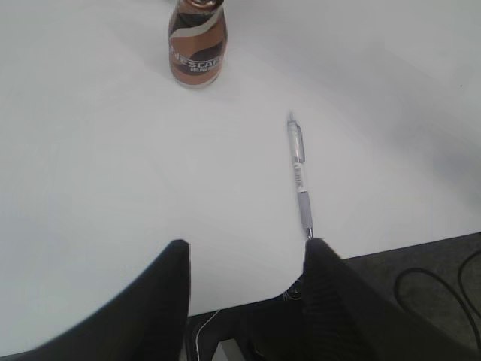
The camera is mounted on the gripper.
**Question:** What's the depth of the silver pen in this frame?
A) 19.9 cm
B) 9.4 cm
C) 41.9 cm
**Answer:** C

